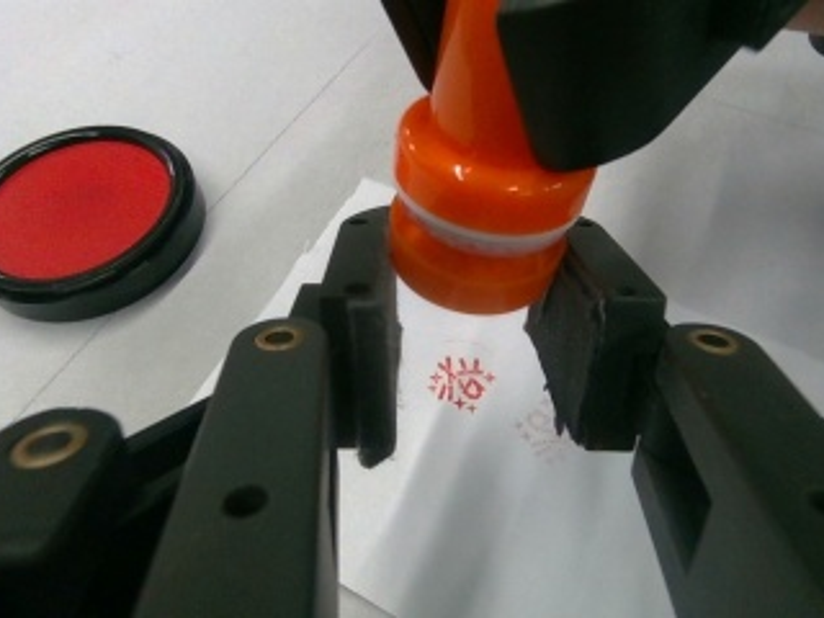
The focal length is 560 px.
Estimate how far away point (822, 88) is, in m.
0.213
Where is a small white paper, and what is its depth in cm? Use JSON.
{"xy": [487, 513], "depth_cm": 13.1}
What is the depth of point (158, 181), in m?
0.172
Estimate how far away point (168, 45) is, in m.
0.230
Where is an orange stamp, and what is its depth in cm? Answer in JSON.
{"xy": [480, 220], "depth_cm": 7.1}
